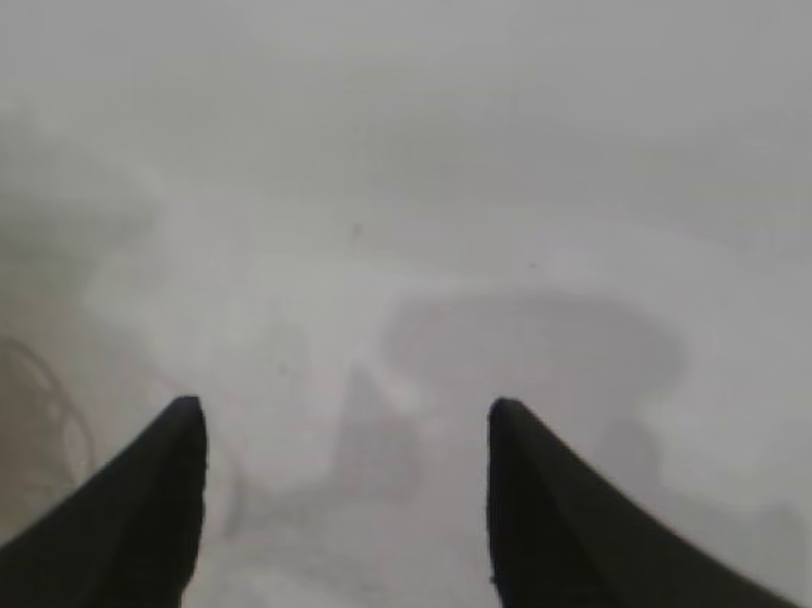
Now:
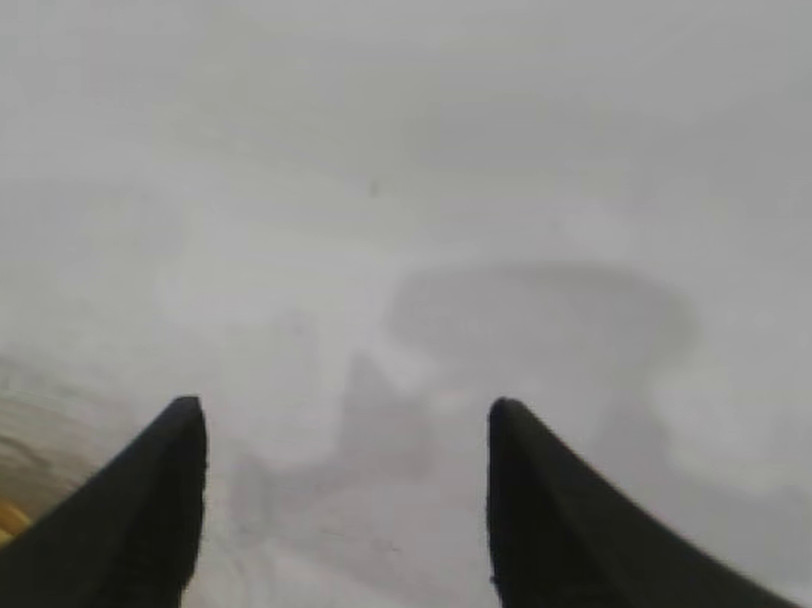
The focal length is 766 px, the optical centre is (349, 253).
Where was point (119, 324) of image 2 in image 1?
[114, 344]
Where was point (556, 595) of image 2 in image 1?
on the gripper
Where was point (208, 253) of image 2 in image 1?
[204, 274]
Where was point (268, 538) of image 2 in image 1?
[263, 560]
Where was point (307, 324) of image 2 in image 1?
[302, 344]
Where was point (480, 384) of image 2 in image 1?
[474, 403]
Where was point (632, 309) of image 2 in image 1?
[625, 328]
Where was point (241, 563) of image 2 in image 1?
[235, 586]
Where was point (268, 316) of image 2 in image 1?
[263, 336]
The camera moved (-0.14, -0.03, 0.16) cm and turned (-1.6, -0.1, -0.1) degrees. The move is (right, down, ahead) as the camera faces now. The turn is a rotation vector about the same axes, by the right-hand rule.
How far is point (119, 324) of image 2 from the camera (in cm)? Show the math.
Same point in image 1: (114, 344)
Lens distortion: small
With the camera's turn undone = (114, 344) rotated by (1.6, 0.1, 0.1) degrees = (116, 322)
Parallax in x = 116 - 119 = -3 px, too small to triangulate
Depth by eye ~ 25.0 cm
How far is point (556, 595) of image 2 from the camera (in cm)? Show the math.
Same point in image 1: it moves with the camera, so can't triangulate
Depth by eye ~ 8.9 cm
